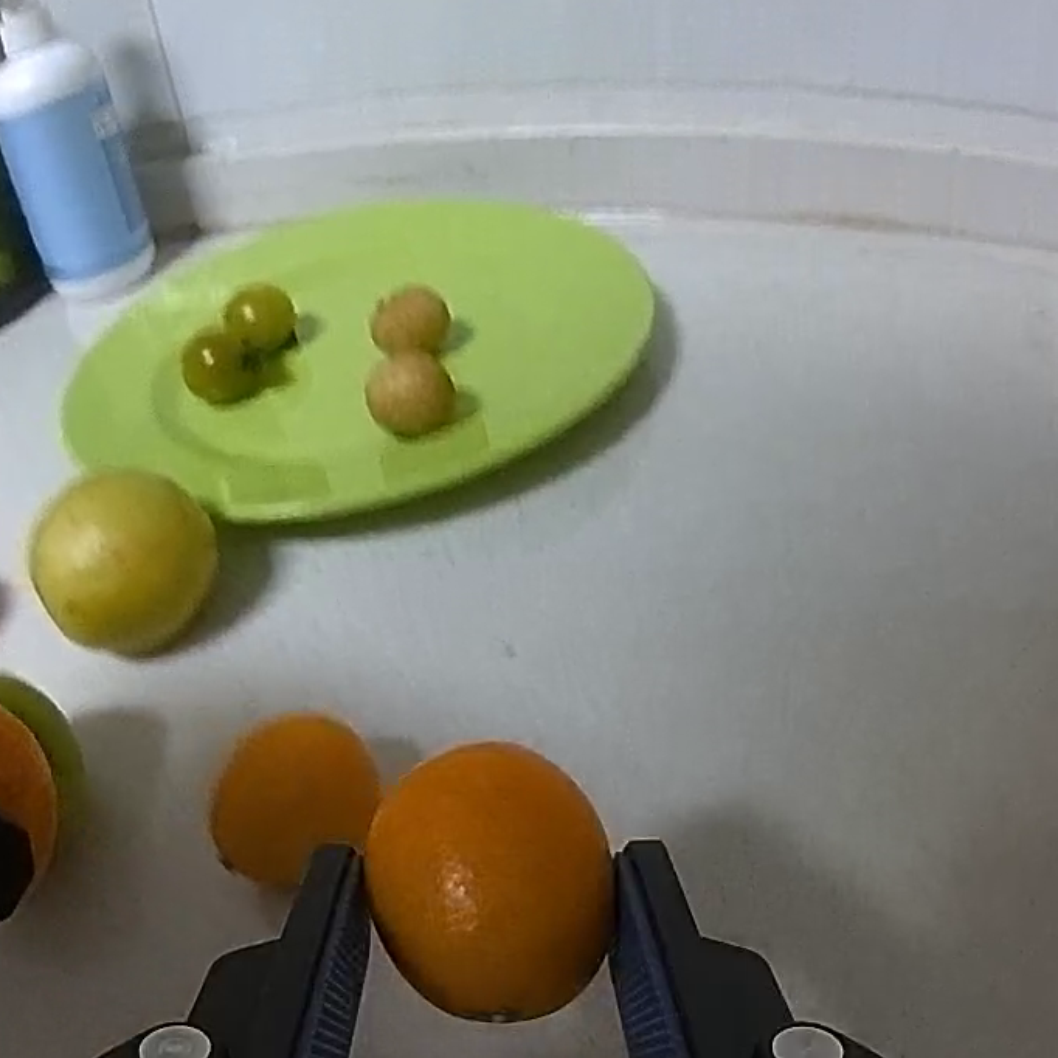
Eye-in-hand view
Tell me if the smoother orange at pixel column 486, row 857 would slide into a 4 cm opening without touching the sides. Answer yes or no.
yes
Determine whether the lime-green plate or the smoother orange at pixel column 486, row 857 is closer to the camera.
the smoother orange
